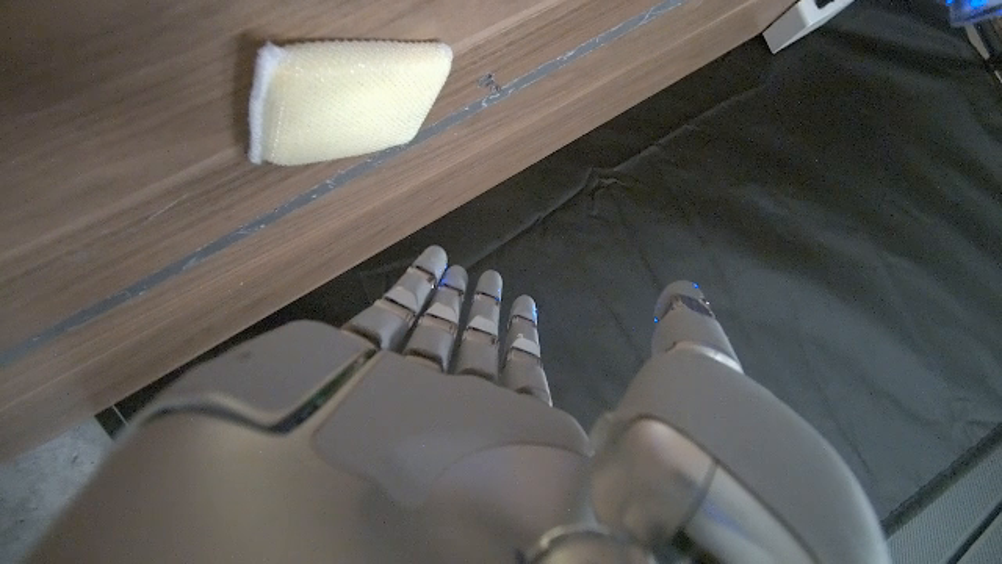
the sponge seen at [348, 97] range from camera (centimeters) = 17.8
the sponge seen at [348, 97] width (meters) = 0.063
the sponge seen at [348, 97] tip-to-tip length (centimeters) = 10.2
